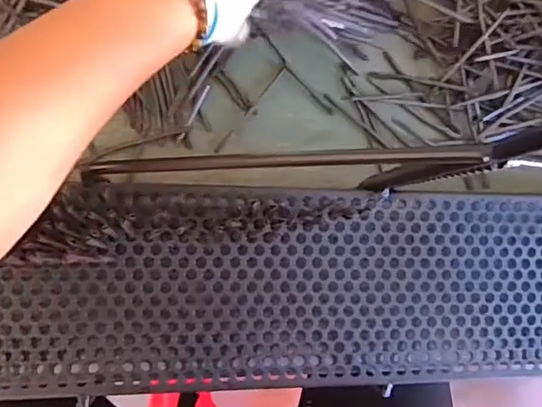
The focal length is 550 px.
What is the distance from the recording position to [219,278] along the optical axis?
0.382 meters

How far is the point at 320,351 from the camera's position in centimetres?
38.9

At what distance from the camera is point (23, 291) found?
363mm

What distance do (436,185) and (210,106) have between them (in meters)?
0.217

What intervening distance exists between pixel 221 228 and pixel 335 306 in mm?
100

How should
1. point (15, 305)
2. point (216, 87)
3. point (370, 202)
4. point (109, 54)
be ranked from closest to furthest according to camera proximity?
point (109, 54) < point (15, 305) < point (370, 202) < point (216, 87)

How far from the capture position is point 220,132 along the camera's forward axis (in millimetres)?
466

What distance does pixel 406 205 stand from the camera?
404 mm

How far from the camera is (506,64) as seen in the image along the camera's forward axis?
48.3 cm

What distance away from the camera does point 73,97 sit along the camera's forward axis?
286mm

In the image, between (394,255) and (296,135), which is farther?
(296,135)

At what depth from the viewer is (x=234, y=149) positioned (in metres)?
0.468

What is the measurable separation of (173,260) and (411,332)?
0.182 metres

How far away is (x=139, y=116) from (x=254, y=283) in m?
0.174

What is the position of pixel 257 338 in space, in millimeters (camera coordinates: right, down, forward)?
(-9, 96, 383)

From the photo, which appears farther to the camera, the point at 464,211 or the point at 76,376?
the point at 464,211

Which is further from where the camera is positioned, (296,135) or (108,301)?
(296,135)

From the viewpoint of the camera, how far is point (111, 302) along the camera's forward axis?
0.371m

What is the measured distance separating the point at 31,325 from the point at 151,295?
78mm

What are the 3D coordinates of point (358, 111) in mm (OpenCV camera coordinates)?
(78, -80, 482)

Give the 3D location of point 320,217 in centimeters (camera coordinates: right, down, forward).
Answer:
(3.6, 1.1, 39.5)

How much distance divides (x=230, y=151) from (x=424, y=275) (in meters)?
0.190

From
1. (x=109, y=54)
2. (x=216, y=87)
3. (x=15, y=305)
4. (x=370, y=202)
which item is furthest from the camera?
(x=216, y=87)
